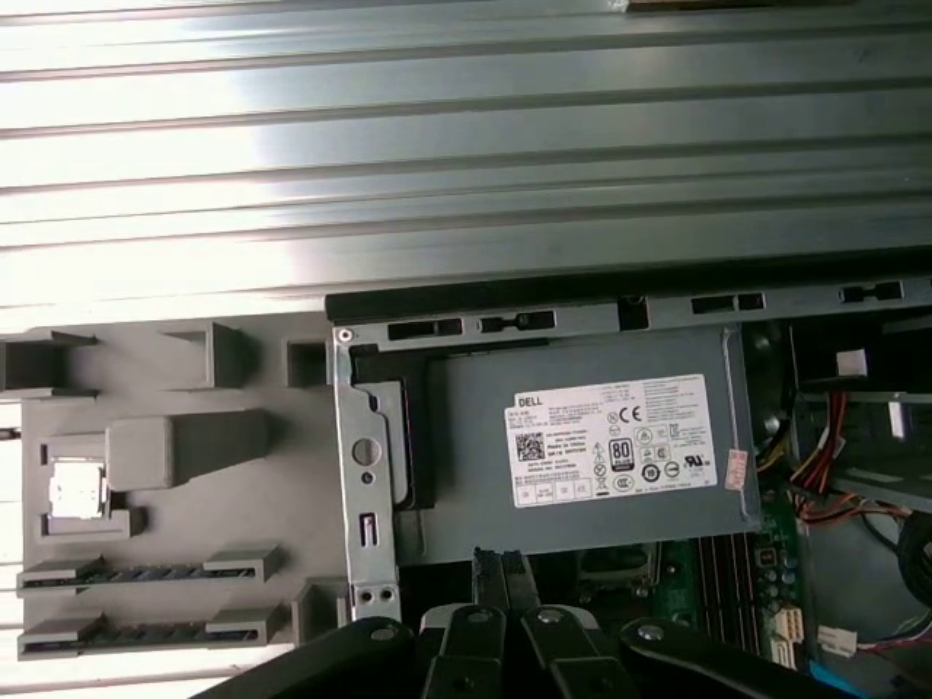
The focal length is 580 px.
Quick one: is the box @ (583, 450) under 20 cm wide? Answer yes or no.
yes
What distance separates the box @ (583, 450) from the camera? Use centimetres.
The box @ (583, 450) sits about 21.7 cm away.
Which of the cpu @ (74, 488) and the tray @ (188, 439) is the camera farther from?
The cpu is the more distant one.
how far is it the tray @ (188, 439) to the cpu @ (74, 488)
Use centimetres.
I'd say 16.7 cm.
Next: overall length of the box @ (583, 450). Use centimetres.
Around 12.1 cm long.
